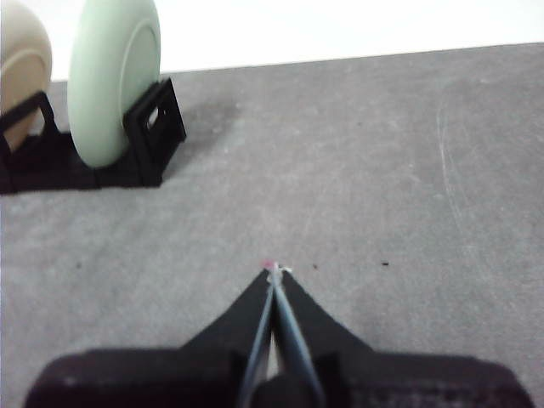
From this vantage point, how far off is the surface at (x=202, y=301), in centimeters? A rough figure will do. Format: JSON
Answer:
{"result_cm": 28}
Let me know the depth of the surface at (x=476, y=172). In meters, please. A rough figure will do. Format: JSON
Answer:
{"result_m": 0.37}
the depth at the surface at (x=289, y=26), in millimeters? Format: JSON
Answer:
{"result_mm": 677}
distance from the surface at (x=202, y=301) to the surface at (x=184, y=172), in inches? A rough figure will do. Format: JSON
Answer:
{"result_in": 7}
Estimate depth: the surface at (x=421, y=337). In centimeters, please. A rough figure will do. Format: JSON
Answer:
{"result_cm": 24}
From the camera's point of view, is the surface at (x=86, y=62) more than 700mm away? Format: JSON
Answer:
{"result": false}
